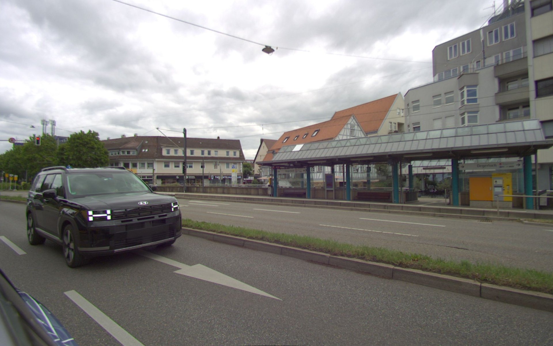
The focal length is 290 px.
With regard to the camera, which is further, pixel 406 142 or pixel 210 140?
pixel 210 140

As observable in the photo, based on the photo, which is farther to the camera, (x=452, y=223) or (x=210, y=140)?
(x=210, y=140)

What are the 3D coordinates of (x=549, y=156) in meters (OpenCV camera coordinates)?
(25.14, -1.40, 26.04)

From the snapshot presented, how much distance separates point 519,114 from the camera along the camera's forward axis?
106 ft

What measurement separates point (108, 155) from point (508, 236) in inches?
2570

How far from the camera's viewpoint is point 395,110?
52.0 meters

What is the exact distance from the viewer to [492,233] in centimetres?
829

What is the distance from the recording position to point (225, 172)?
68871mm

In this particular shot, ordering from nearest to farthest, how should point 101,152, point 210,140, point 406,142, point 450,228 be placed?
point 450,228 < point 406,142 < point 101,152 < point 210,140

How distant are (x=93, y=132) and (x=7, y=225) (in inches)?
2177

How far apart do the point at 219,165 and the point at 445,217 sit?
59.3 metres

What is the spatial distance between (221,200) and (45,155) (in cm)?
6987

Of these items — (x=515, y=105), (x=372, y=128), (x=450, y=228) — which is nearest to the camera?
(x=450, y=228)

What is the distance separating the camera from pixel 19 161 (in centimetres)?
7606

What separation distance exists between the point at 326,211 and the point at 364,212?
199 centimetres

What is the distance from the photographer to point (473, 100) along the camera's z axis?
119ft

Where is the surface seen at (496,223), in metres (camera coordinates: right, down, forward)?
(8.77, 1.94, 11.25)

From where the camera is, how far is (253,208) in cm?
1711

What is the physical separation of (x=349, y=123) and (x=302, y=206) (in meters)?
30.0

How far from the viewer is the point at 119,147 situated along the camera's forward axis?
65679 millimetres

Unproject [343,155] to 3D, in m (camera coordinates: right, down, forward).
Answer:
(5.69, -1.28, 22.95)

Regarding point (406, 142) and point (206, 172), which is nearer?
point (406, 142)

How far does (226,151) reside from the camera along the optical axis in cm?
6945
